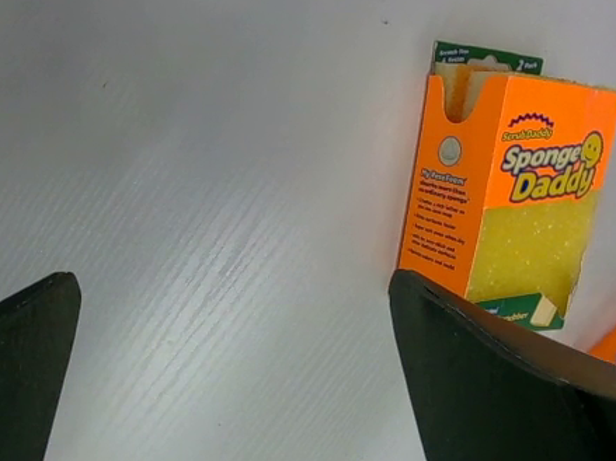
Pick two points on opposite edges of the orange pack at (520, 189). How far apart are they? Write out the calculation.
Actual size ≈ 8.4 cm
Opposite edges: (415, 165), (594, 207)
Apparent size = √((594 − 415)² + (207 − 165)²) = 184 px
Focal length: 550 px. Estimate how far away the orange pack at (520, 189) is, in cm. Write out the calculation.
Distance = focal length × actual size ÷ apparent size = 550 × 8.4 ÷ 184 = 25.1 cm
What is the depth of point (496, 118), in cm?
22.5
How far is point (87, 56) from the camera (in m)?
0.211
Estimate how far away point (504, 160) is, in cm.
22.8
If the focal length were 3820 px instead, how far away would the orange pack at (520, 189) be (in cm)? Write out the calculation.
Distance = focal length × actual size ÷ apparent size = 3820 × 8.4 ÷ 184 = 174.4 cm
